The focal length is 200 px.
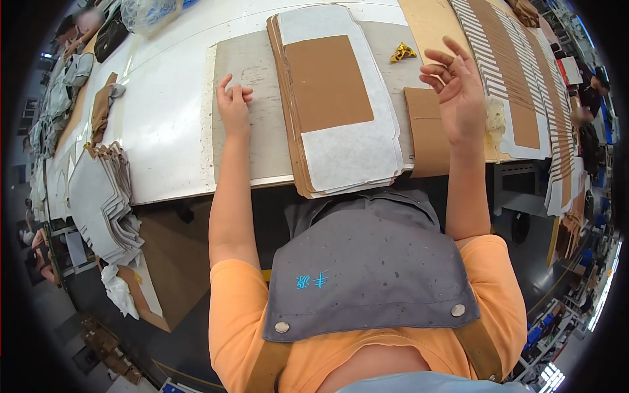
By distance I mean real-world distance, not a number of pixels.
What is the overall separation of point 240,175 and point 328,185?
0.521 feet

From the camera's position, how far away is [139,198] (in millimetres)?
389

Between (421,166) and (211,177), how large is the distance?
44.0cm

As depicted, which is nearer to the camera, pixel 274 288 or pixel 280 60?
pixel 274 288

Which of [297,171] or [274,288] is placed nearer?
[274,288]

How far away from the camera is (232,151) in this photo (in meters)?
0.33

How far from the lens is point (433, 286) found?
166 millimetres

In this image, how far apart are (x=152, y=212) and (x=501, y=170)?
1.96 meters

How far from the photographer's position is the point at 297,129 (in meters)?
0.36

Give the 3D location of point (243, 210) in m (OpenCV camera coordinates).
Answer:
(-0.133, 0.035, 0.336)

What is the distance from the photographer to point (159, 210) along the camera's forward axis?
58.3cm

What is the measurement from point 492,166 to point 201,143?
1613 mm

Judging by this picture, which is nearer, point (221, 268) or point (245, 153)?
point (221, 268)

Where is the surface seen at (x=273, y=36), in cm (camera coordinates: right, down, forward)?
(-10.1, -33.7, 33.9)

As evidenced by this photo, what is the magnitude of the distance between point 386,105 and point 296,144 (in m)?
0.19

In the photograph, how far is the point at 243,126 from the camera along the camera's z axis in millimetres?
328

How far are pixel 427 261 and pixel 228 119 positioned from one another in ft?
1.22

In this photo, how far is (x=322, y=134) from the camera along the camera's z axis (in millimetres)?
356

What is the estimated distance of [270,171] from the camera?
385 mm

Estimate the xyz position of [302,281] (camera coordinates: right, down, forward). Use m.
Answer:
(-0.020, 0.106, 0.218)

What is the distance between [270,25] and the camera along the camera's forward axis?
334 millimetres
